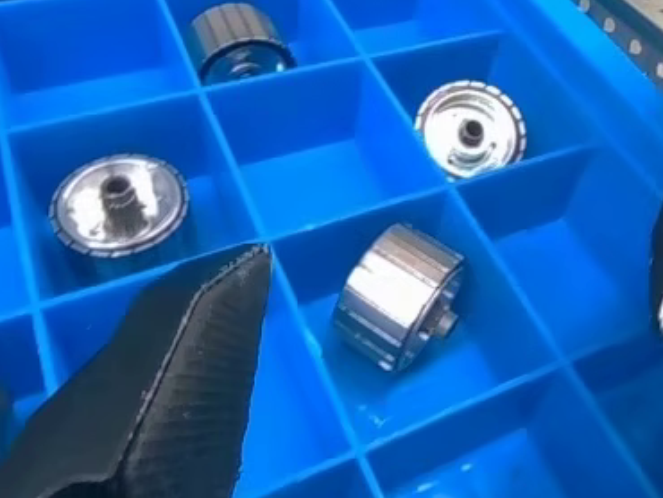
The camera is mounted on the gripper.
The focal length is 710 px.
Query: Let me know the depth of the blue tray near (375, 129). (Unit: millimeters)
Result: 220 millimeters
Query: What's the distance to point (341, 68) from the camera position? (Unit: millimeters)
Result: 215 millimeters
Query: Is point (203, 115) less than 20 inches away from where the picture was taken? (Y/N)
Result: Y
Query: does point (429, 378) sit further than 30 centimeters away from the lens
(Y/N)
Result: N
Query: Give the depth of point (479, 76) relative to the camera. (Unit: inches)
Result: 9.4 inches
